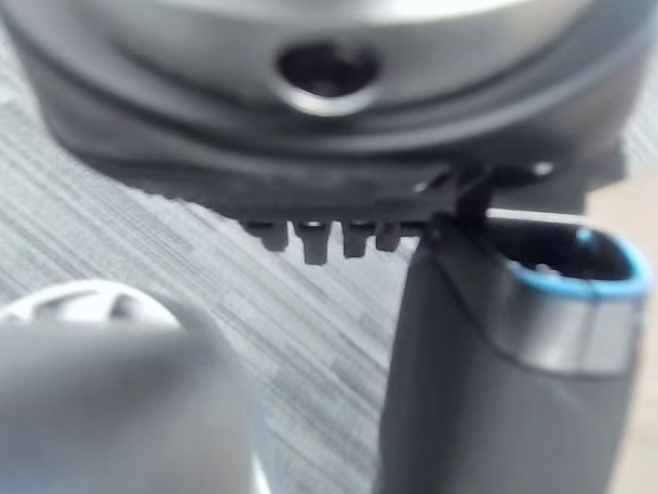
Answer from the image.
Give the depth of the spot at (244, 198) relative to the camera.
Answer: The camera is 2.7 inches from the spot at (244, 198).
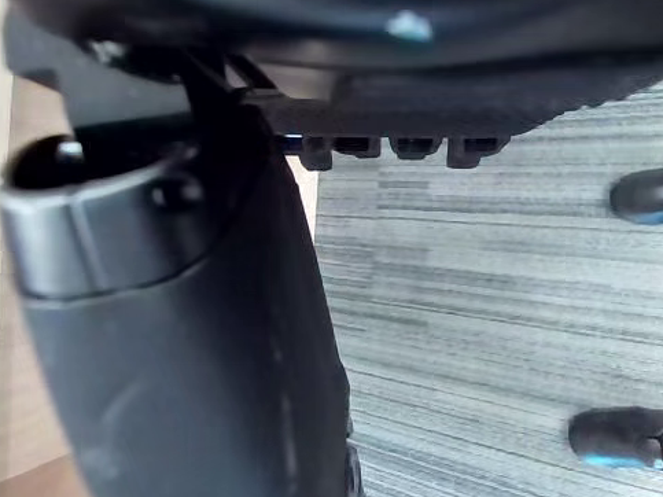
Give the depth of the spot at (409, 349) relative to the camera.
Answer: The camera is 26.2 inches from the spot at (409, 349).
